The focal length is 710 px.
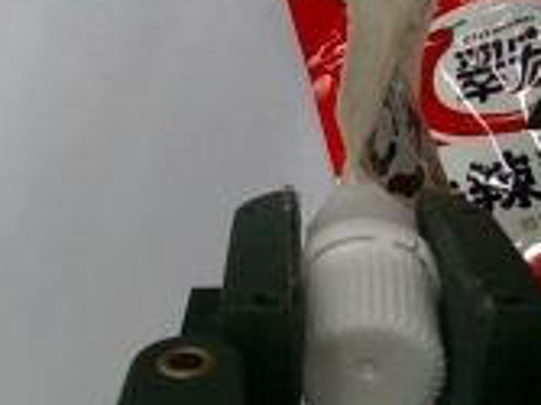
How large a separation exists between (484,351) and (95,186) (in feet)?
0.91

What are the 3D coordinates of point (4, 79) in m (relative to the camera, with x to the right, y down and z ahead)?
(-0.138, -0.064, 0.368)

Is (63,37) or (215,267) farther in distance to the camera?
(63,37)

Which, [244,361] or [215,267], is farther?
[215,267]

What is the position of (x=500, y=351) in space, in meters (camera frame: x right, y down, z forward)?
(0.025, 0.016, 0.075)

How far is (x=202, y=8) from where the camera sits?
0.35 metres

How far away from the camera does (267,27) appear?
0.34 m

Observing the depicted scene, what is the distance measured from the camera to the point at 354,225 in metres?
0.10

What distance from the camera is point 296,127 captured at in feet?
1.03

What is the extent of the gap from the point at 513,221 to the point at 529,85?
0.199 feet

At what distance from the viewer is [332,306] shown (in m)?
0.09

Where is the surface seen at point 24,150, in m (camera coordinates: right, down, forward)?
(-0.121, -0.026, 0.350)

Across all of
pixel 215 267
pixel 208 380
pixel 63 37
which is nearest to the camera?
pixel 208 380

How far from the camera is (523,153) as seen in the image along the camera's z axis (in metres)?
0.28

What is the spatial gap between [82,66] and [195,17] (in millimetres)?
63

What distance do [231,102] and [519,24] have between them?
13.0 centimetres

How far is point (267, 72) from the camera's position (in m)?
0.33

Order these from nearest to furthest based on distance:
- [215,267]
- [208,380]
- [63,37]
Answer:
[208,380] → [215,267] → [63,37]

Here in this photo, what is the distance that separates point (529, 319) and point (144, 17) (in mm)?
315

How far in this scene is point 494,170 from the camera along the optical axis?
27.7cm

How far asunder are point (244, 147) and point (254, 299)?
239 millimetres

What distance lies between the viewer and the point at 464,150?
0.28m
